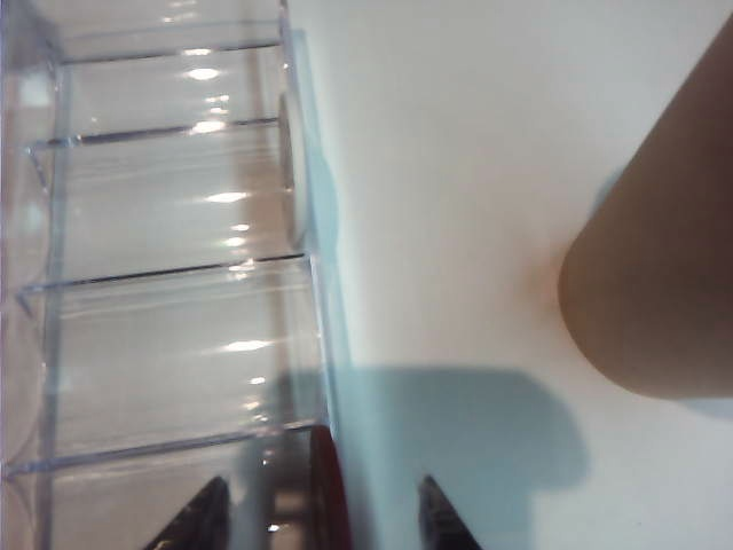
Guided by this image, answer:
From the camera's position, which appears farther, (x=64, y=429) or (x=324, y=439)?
(x=64, y=429)

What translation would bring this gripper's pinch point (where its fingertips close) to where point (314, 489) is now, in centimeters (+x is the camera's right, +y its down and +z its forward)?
(-0.4, 1.2, 2.3)

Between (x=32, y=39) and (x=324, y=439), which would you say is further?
(x=32, y=39)

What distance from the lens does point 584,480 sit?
12.6 centimetres

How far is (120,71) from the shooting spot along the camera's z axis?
0.159 m

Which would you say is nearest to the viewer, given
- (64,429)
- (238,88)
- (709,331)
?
(709,331)

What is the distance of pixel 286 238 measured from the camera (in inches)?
5.62

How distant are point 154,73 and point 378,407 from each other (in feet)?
0.393

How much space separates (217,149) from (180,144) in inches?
0.42

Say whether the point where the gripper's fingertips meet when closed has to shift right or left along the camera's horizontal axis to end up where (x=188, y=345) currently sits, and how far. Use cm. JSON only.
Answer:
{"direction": "left", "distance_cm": 3.8}

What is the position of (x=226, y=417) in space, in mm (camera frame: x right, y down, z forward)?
(-36, 35, 127)

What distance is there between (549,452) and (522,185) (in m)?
0.073

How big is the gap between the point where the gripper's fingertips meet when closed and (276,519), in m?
0.034

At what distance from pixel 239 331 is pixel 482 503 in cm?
7.3

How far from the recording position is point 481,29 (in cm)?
17.0

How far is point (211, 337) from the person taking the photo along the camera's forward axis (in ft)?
0.438

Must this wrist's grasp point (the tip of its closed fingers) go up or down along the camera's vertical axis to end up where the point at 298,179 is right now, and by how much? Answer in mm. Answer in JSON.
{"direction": "up", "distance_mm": 57}

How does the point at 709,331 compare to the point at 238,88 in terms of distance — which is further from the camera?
the point at 238,88

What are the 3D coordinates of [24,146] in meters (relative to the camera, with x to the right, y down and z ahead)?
(-0.100, -0.036, 0.149)

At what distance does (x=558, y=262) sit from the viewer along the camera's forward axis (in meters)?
0.144

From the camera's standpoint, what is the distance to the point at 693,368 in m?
0.100

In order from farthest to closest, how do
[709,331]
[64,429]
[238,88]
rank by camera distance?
[238,88]
[64,429]
[709,331]

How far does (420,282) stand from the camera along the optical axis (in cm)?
14.1

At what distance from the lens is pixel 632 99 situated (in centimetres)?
16.3

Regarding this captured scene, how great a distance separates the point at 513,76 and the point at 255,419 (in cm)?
12.8

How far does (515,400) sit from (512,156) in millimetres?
71

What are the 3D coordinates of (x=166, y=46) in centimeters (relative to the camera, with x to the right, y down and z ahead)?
(-6.4, -7.1, 16.3)
